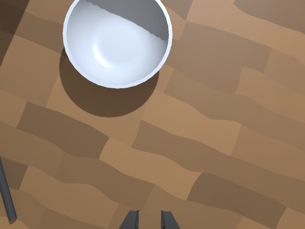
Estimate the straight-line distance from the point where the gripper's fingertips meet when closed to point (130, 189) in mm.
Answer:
86

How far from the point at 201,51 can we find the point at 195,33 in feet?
0.061

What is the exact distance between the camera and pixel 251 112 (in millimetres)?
237

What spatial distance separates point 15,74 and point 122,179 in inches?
5.57

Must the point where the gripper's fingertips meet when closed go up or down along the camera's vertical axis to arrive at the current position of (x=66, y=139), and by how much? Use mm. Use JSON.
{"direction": "up", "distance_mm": 39}

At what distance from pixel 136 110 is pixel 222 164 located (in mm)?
98

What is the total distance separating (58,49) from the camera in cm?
23.3

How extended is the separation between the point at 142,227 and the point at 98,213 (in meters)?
0.044

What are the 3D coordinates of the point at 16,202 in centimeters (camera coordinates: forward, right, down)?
(22.8, -12.6, 8.2)

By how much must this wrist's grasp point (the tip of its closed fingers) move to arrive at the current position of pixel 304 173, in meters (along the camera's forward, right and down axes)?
(0.089, 0.148, -0.005)

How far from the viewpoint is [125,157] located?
0.232 metres

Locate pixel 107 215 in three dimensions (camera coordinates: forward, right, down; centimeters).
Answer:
(23.0, -4.2, 9.5)

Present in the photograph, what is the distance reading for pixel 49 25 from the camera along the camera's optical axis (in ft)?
0.766

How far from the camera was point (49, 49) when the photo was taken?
233mm

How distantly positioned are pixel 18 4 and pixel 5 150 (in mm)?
139

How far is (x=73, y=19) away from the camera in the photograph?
211 millimetres

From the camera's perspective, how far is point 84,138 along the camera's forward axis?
23.1 centimetres

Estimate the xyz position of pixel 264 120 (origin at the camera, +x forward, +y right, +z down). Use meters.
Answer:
(0.237, 0.108, 0.006)

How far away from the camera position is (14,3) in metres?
0.233

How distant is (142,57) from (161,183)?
120 millimetres

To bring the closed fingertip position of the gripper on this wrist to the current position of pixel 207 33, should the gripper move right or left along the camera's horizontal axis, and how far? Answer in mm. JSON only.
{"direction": "right", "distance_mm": 55}

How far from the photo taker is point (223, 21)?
23.9 centimetres
